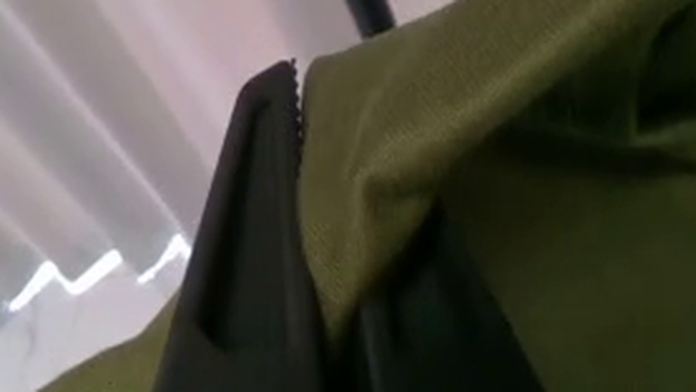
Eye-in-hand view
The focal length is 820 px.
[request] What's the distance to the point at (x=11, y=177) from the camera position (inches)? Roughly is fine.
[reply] roughly 61 inches
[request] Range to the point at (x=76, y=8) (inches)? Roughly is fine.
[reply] roughly 51 inches
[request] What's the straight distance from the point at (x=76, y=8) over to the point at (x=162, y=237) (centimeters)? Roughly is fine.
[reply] roughly 57 centimeters
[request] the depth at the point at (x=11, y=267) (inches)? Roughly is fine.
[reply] roughly 69 inches
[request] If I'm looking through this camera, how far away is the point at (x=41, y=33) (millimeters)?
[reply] roughly 1266 millimeters
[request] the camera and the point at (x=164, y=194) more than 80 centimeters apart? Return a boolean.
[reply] true
